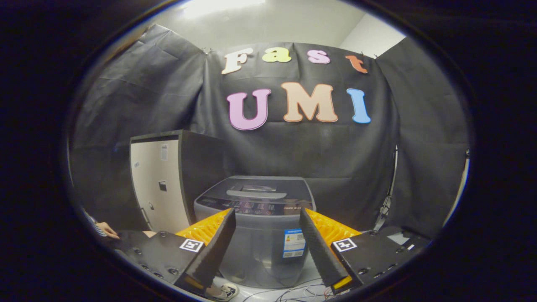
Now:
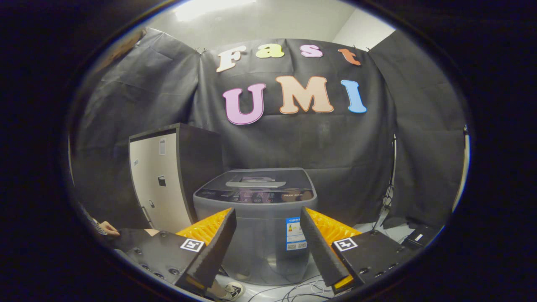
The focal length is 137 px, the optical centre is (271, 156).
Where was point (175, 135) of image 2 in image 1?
[177, 142]
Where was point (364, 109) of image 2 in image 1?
[368, 119]
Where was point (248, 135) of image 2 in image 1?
[250, 141]
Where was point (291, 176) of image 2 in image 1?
[291, 186]
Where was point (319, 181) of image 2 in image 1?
[318, 190]
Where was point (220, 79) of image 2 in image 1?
[224, 82]
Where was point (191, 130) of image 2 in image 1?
[194, 137]
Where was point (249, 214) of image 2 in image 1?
[249, 224]
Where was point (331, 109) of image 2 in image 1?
[335, 118]
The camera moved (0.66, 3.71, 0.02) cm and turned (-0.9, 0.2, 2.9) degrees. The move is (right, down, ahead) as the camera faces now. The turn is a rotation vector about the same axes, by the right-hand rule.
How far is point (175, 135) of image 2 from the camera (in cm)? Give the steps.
In image 1: (177, 142)
Lens distortion: too large to triangulate
Depth ≈ 38.2 cm
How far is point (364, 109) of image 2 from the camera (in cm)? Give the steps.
In image 1: (368, 119)
Lens distortion: too large to triangulate
Depth ≈ 78.7 cm
